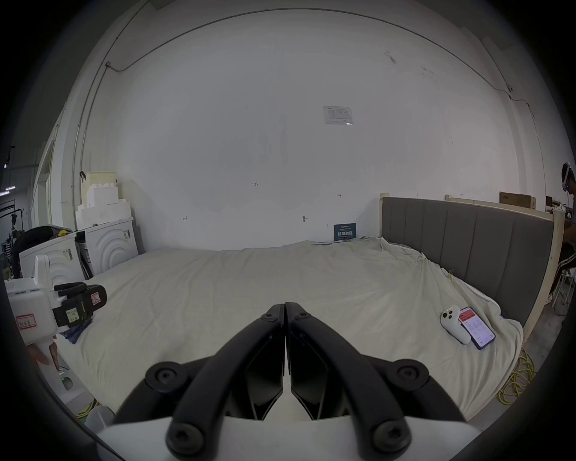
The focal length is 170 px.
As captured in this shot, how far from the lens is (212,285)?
654 millimetres

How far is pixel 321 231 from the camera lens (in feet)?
4.096

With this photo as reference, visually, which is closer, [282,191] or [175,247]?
[282,191]

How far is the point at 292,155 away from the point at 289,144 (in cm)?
8.7

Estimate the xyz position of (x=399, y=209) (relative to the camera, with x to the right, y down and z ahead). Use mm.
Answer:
(657, -130, 871)

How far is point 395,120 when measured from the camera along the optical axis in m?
1.052

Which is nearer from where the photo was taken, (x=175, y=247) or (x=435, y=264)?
(x=435, y=264)

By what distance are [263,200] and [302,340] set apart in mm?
1189

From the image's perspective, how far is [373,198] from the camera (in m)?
1.193

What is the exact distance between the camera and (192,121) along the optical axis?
3.552 feet

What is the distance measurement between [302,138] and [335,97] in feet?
1.538

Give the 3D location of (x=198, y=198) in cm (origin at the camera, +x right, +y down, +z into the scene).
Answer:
(-70.7, -25.9, 121.4)

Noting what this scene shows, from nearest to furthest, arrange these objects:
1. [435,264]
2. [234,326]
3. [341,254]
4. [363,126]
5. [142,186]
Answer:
1. [234,326]
2. [435,264]
3. [341,254]
4. [363,126]
5. [142,186]

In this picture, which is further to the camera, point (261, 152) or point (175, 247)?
point (175, 247)

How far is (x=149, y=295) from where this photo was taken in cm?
54.1

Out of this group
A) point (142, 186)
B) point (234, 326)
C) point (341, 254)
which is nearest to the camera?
point (234, 326)

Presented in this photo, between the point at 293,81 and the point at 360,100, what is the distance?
1.843 feet

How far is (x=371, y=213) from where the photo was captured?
121.6 cm

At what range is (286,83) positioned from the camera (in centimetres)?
101.8

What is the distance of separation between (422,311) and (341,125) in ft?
4.129

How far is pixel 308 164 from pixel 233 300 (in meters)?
1.002

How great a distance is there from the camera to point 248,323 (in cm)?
43.8

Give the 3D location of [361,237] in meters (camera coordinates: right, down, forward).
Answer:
(0.538, 0.046, 1.178)
